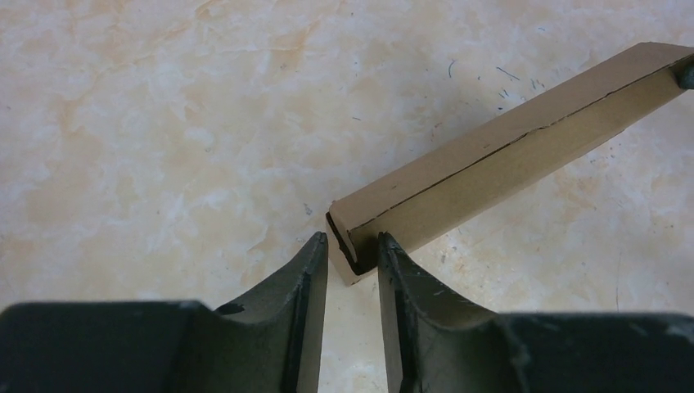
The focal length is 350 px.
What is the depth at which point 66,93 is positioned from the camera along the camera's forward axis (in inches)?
11.82

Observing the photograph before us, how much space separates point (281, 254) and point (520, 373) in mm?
258

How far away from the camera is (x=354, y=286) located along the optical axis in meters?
0.274

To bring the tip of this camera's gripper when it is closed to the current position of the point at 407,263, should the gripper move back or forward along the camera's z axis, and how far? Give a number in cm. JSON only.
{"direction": "back", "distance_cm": 4.1}

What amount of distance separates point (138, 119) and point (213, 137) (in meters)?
0.066

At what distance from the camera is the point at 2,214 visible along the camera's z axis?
0.893 feet

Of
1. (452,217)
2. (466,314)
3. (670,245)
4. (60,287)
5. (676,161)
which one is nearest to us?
(466,314)

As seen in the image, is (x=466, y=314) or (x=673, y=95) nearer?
(x=466, y=314)

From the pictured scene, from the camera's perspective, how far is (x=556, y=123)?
0.169 m

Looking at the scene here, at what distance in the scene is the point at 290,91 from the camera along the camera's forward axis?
12.34 inches

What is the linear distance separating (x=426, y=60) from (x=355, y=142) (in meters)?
0.108

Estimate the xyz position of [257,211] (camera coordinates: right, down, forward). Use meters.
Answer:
(-0.077, 0.012, 0.285)

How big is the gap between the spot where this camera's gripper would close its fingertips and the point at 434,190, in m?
0.045

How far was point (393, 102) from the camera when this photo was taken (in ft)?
1.038

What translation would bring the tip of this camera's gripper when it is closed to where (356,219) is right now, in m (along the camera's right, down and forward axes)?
(0.002, -0.009, 0.007)

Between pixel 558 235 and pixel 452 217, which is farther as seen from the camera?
pixel 558 235

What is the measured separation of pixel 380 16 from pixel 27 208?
34.3 cm

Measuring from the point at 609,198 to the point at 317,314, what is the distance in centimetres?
31.3

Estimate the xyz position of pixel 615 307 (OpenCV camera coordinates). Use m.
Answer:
(0.212, 0.089, 0.282)

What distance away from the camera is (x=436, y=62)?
0.330 m

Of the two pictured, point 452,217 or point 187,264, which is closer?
point 452,217

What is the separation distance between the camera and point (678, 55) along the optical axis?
0.178 metres

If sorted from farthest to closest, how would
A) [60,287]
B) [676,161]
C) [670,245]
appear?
[676,161] > [670,245] > [60,287]

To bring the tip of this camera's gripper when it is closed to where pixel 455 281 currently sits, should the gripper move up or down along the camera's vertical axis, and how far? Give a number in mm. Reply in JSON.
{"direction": "down", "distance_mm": 48}

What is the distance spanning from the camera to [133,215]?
27.8cm

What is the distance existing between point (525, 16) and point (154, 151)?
0.370m

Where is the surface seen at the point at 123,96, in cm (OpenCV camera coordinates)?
(-19.8, -8.7, 30.3)
